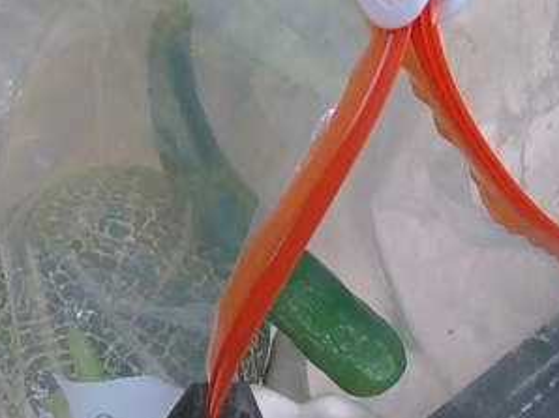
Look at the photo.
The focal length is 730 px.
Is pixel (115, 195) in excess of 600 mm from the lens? no
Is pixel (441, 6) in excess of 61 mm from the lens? yes
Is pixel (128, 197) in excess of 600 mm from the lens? no
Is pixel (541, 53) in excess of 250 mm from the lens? yes
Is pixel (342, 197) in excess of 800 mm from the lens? no
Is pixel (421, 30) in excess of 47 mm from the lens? yes
